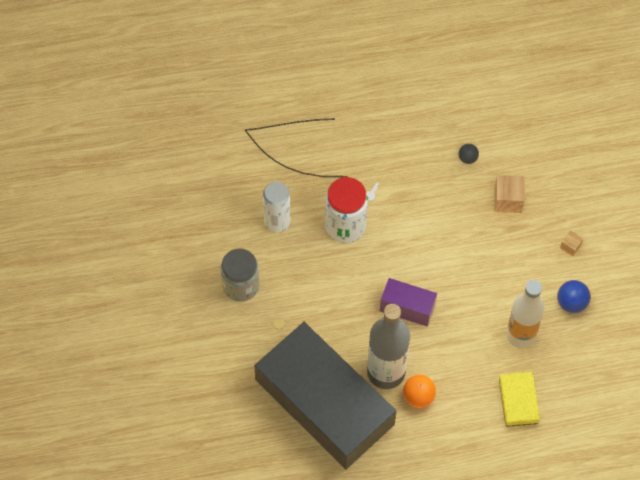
Distance of the ball at (468, 153) from the lens? Roughly is fine.

I'd estimate 3.8m.

What's the distance to the spot at (510, 409) from the camera position? Roughly is fine.

3.6m from the camera.

Estimate how far from the lens the cube at (571, 243) is. Roughly is fine.

Its depth is about 3.7m.

i need the depth for the jar at (346, 210)
Roughly is fine.

Maybe 3.6m.

how far is it the jar at (346, 210) to the ball at (468, 153)
Roughly is fine.

I'd say 0.3m.

closest to cam between the spot at (66, 10) and the spot at (400, 325)?

Closer: the spot at (400, 325)

Give me the depth of the spot at (168, 287). Roughly is fine.

About 3.7m.

